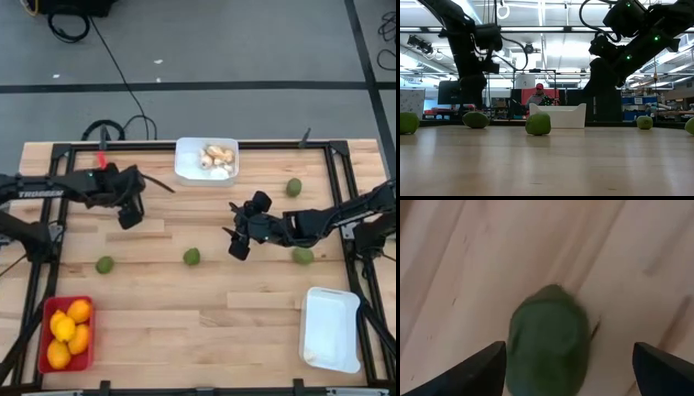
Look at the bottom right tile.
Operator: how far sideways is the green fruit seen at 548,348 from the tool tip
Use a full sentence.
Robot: To be in line with the green fruit seen at 548,348, the fingertips should slide 0.011 m left.
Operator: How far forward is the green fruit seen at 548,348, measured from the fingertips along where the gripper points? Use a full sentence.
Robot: Depth-wise, along the approach, the green fruit seen at 548,348 lies in front of the fingers by 0.029 m.
